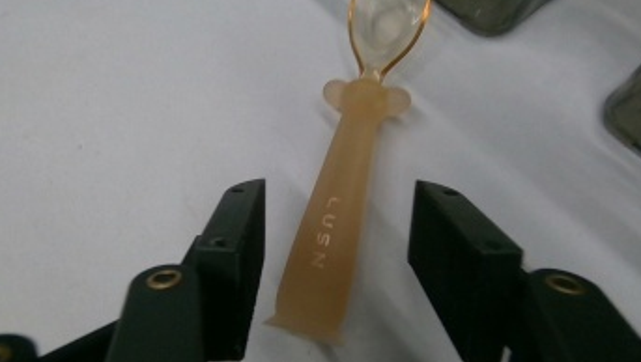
The depth of the spot at <417, 124> exceeds that of the translucent amber baby spoon at <337, 209> by 22 mm.
From the look of it, the spot at <92, 32> is 157 mm from the camera.
A string stretched from the translucent amber baby spoon at <337, 209> to the spot at <62, 90> would measure 116 mm.
Looking through the camera, the spot at <324, 83> is about 140 mm away.
The spot at <62, 90> is at a depth of 147 mm.
